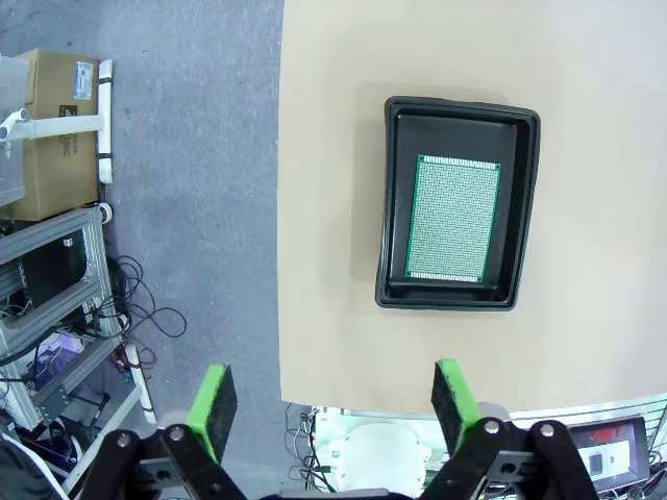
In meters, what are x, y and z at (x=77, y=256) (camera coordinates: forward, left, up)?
(1.189, 0.974, -0.010)

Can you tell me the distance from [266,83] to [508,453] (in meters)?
1.238

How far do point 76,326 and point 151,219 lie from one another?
0.574m

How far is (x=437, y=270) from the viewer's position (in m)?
0.363

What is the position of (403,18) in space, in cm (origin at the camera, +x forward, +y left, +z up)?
(28.9, -6.3, 21.4)

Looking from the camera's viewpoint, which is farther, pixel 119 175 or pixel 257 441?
pixel 257 441

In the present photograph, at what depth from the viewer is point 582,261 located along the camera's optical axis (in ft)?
1.132

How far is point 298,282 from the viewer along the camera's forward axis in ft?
1.261

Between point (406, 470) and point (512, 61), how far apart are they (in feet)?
1.892

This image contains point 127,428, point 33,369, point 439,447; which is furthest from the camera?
point 127,428

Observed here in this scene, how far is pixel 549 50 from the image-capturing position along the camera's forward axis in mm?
281

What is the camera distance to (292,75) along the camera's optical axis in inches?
12.48

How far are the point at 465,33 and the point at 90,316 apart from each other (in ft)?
5.029

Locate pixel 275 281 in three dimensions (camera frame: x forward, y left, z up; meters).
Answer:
(1.360, 0.216, -0.101)

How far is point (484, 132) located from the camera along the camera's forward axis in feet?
1.031

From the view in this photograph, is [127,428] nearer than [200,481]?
No

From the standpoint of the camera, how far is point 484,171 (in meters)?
0.326

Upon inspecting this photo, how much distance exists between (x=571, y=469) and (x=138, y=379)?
1.930 metres

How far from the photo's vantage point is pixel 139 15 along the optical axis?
1064 millimetres

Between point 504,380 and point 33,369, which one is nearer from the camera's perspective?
point 504,380

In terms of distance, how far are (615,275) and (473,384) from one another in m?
0.213

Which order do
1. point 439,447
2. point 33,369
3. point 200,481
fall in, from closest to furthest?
point 200,481 < point 439,447 < point 33,369

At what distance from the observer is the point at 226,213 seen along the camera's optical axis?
1291 millimetres
